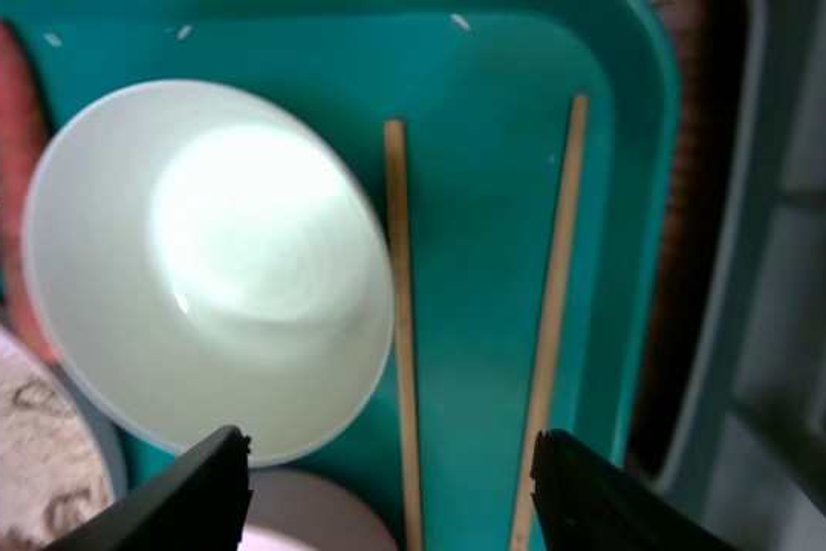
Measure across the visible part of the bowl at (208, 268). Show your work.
Actual size: about 11.7 cm
Edges: (25, 239), (391, 301)
Apparent size = sqrt((391 - 25)^2 + (301 - 239)^2) = 371 px
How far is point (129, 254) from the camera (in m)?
0.182
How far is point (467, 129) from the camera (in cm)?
16.7
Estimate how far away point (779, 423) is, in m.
0.114
